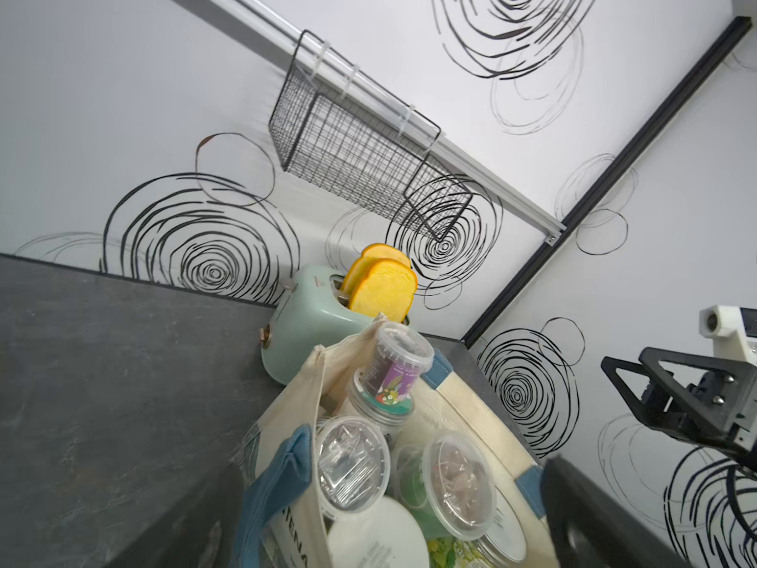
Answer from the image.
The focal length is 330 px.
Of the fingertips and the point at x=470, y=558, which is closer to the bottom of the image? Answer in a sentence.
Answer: The point at x=470, y=558 is nearer the bottom of the image than the fingertips.
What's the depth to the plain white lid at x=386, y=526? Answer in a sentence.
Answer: That's 26.8 centimetres.
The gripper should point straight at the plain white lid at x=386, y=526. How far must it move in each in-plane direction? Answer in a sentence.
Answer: You'd go 0.1 centimetres to the left and 20.3 centimetres down.
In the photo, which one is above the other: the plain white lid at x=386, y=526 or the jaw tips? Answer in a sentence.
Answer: In the photo, the jaw tips are above the plain white lid at x=386, y=526.
